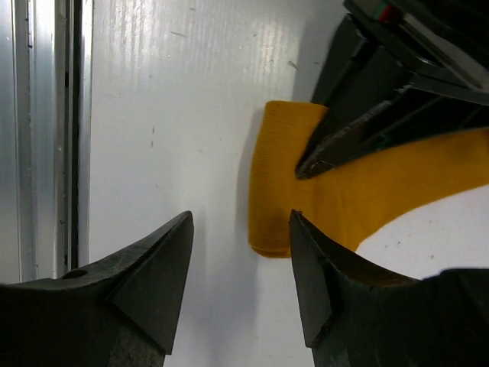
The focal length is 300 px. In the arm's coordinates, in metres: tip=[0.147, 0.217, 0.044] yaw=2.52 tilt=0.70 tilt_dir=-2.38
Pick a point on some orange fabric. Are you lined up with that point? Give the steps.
Orange fabric: at (348, 202)
Spot straight below the gripper: (233, 200)
Offset right in the image: about 0.074 m
Offset up in the image: about -0.001 m
Image right, in the arm's axes = (cos(yaw), sin(yaw)) = (cos(2.52), sin(2.52)) = (-0.813, 0.582)
Image up, in the arm's axes = (-sin(yaw), cos(yaw)) = (-0.582, -0.813)
Move = offset right * image right + offset up * image up = 0.074 * (-0.813, 0.582) + (-0.001) * (-0.582, -0.813) = (-0.060, 0.044) m
Target = tip + move = (0.147, 0.217) + (-0.060, 0.044) = (0.087, 0.261) m
Distance to move = sqrt((-0.060)^2 + 0.044^2) = 0.074 m
Lined up (within 0.02 m)? 0.074 >= 0.02, so no
